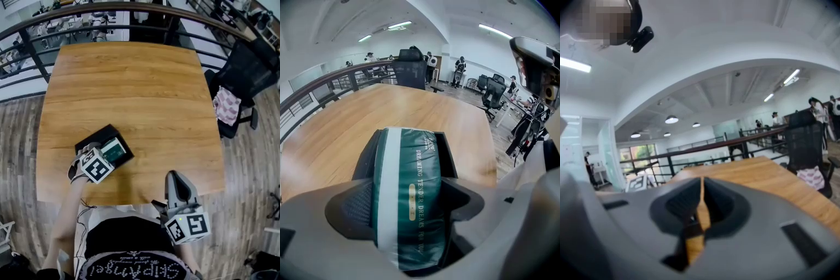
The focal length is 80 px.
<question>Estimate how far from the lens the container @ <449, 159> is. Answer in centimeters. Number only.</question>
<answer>12.3</answer>
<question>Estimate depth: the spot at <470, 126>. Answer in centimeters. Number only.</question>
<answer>33.6</answer>
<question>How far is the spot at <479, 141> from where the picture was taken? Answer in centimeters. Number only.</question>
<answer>28.3</answer>
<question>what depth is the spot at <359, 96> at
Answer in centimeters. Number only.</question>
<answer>45.0</answer>
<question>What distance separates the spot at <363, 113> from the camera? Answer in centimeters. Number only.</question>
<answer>31.4</answer>
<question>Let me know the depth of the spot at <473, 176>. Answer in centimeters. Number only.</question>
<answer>19.5</answer>
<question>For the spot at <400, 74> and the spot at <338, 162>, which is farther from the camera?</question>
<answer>spot at <400, 74></answer>
